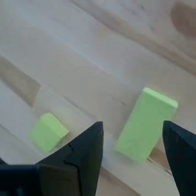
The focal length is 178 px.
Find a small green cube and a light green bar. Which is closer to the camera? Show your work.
Small green cube: at (48, 131), depth ≈ 18.5 cm
Light green bar: at (146, 124), depth ≈ 15.4 cm
Depths: 15.4 < 18.5
Closer: light green bar
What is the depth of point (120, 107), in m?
0.165
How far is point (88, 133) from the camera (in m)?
0.087
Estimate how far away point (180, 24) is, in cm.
13.1
